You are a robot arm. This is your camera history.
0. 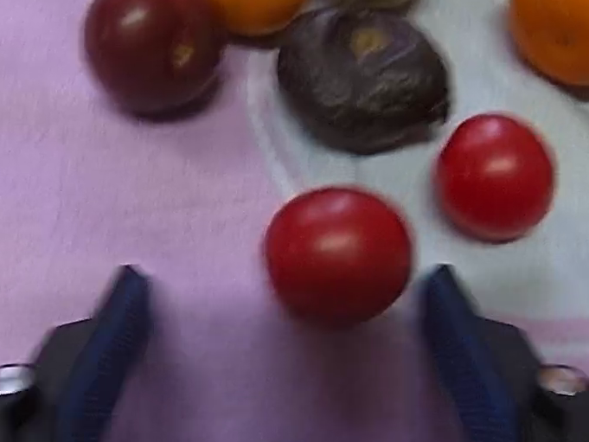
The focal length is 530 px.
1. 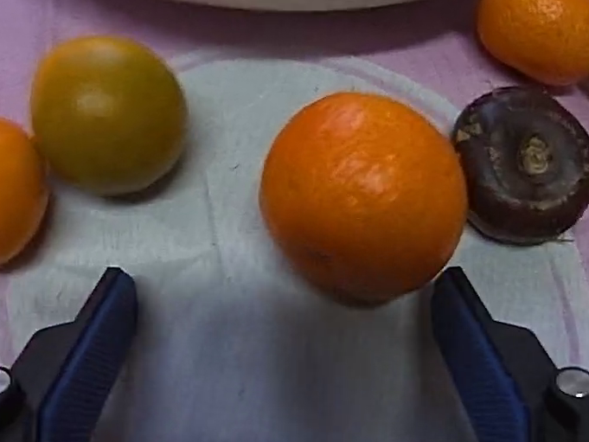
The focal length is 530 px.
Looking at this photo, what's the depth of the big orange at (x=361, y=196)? About 0.097m.
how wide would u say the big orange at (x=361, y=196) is About 0.043m.
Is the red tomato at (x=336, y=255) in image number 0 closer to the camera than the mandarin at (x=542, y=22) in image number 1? Yep.
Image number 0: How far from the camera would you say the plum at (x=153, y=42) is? About 0.127m.
